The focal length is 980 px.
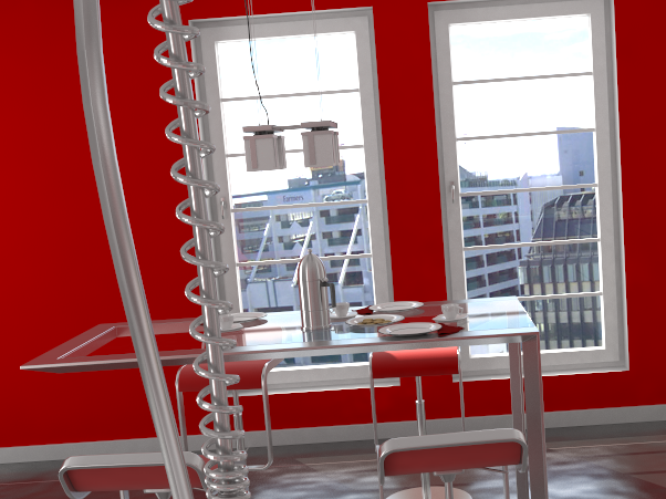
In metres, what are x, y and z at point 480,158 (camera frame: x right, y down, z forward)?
(0.83, -0.51, 5.50)

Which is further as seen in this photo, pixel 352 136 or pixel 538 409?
pixel 352 136

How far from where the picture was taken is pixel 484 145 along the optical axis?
549 cm

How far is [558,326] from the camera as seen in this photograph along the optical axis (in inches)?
219

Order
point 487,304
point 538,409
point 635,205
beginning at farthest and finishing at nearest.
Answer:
point 635,205, point 487,304, point 538,409

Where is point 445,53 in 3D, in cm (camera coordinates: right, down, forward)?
(62, -108, 545)

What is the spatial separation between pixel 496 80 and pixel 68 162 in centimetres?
242

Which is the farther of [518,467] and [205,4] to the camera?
[205,4]

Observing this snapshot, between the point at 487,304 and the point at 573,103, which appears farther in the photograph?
the point at 573,103

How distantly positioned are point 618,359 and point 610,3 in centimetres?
199

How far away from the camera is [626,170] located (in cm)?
531

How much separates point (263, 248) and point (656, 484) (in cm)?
251

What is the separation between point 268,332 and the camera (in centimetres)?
354

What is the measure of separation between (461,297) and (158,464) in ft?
10.5

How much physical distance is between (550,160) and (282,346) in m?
2.75

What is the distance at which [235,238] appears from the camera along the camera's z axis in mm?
5672

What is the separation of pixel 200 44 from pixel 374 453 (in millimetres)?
2458

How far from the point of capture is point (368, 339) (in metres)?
3.24

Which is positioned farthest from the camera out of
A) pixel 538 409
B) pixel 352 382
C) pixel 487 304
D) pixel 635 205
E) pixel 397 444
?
pixel 352 382

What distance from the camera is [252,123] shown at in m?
5.60

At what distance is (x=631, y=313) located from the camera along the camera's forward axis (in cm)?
538

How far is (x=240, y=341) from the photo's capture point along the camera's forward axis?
11.2 ft

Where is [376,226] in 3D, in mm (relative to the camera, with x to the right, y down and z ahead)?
(250, -131, 5575)
